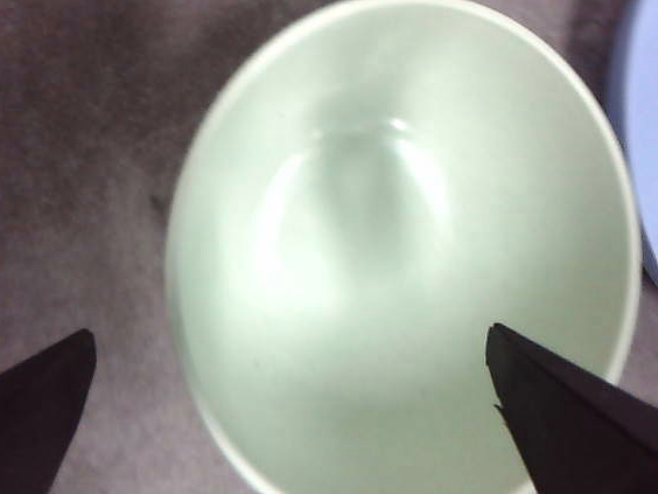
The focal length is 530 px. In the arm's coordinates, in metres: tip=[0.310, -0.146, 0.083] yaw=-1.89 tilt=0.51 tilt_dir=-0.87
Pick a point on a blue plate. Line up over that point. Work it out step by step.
Blue plate: at (632, 76)
Spot straight below the gripper: (255, 318)
Gap right in the picture ≈ 0.141 m
Gap up in the picture ≈ 0.086 m
Picture right, in the arm's axes = (cos(yaw), sin(yaw)) = (cos(-1.89), sin(-1.89)) = (-0.314, -0.949)
Picture up, in the arm's axes = (-sin(yaw), cos(yaw)) = (0.949, -0.314)
Move = gap right · picture right + gap up · picture up = 0.141 · (-0.314, -0.949) + 0.086 · (0.949, -0.314) = (0.037, -0.161) m
Goal = tip + move = (0.310, -0.146) + (0.037, -0.161) = (0.347, -0.307) m
Distance to move = √(0.037² + (-0.161)²) = 0.165 m
Already lined up (within 0.02 m)? 0.165 ≥ 0.02, so no
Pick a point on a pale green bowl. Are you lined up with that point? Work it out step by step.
Pale green bowl: at (403, 183)
Spot straight below the gripper: (255, 318)
Gap right in the picture ≈ 0.057 m
Gap up in the picture ≈ 0.045 m
Picture right, in the arm's axes = (cos(yaw), sin(yaw)) = (cos(-1.89), sin(-1.89)) = (-0.314, -0.949)
Picture up, in the arm's axes = (-sin(yaw), cos(yaw)) = (0.949, -0.314)
Move = gap right · picture right + gap up · picture up = 0.057 · (-0.314, -0.949) + 0.045 · (0.949, -0.314) = (0.025, -0.068) m
Goal = tip + move = (0.310, -0.146) + (0.025, -0.068) = (0.335, -0.214) m
Distance to move = √(0.025² + (-0.068)²) = 0.072 m
Lined up (within 0.02 m)? 0.072 ≥ 0.02, so no
